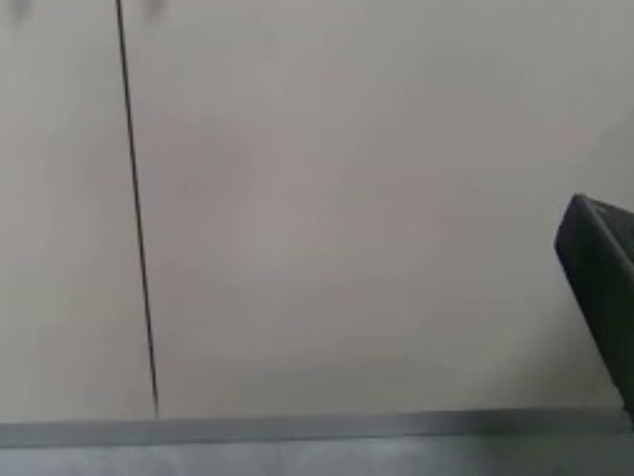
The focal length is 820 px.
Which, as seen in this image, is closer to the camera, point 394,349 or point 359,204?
point 359,204

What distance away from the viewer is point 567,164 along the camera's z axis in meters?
0.639

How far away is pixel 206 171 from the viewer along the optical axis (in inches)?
23.23

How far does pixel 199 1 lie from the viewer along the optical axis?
0.503 m

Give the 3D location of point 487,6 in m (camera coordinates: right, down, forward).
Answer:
(0.106, -0.147, 0.539)

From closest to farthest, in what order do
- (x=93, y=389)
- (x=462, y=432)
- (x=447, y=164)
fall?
(x=447, y=164) < (x=93, y=389) < (x=462, y=432)

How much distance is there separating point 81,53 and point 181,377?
0.345m

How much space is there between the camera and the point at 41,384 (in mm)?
721

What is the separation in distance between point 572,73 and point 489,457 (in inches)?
19.15

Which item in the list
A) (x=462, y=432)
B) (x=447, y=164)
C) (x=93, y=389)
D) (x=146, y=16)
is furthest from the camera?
(x=462, y=432)

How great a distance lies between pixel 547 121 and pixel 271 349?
30.5 centimetres

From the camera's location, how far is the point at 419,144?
0.605 meters

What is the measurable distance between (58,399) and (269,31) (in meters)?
0.417

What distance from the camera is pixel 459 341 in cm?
76.6

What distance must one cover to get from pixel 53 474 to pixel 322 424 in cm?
30.1

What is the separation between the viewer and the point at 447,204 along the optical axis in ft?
2.126

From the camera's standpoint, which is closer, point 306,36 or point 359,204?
point 306,36

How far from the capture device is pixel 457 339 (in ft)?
2.501

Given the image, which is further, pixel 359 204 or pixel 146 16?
pixel 359 204

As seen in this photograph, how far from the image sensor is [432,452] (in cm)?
91.5

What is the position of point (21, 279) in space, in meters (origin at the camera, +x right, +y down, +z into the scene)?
(-0.240, 0.033, 0.630)

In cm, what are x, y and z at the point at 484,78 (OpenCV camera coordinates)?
(11.2, -10.8, 57.6)

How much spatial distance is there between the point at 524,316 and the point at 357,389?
0.561 feet
